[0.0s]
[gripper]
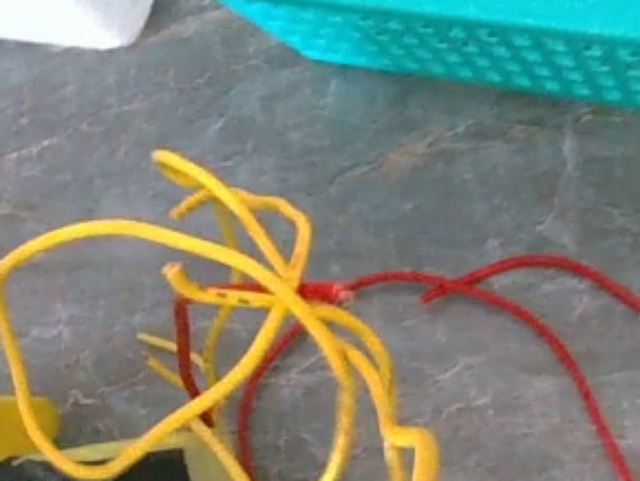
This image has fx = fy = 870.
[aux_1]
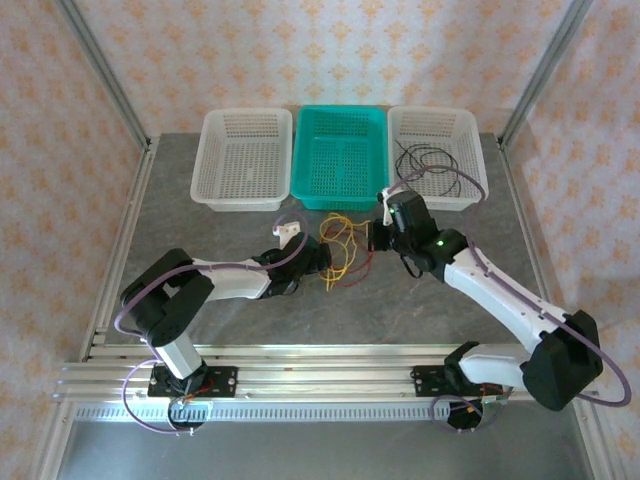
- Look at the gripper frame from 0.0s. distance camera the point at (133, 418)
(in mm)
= 322
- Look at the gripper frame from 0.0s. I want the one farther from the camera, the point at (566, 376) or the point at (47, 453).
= point at (566, 376)
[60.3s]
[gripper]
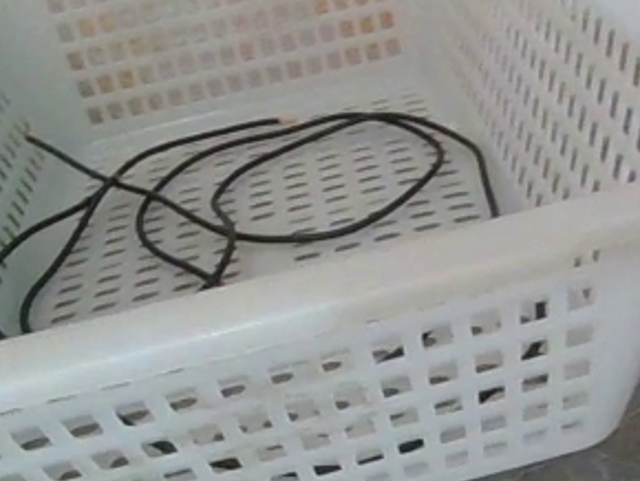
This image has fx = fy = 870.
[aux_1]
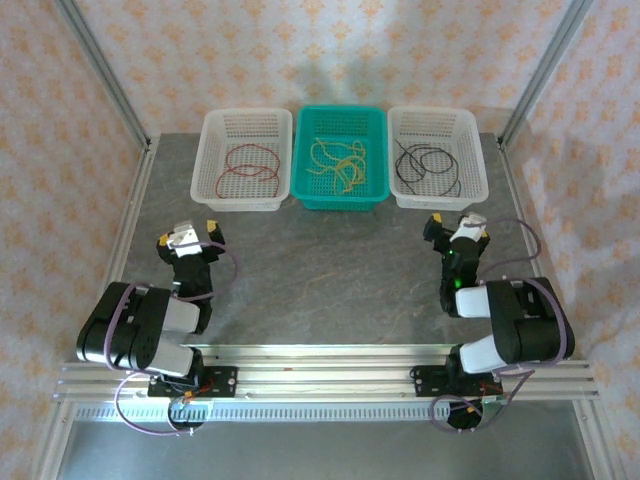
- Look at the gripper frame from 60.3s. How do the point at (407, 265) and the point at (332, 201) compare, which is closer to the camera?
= point at (407, 265)
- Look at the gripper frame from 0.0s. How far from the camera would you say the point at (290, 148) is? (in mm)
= 341
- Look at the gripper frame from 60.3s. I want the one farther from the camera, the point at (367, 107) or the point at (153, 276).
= point at (367, 107)
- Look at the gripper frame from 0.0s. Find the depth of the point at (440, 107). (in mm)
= 322
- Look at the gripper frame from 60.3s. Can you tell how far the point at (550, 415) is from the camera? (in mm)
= 206
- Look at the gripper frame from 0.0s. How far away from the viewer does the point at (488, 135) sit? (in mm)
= 309
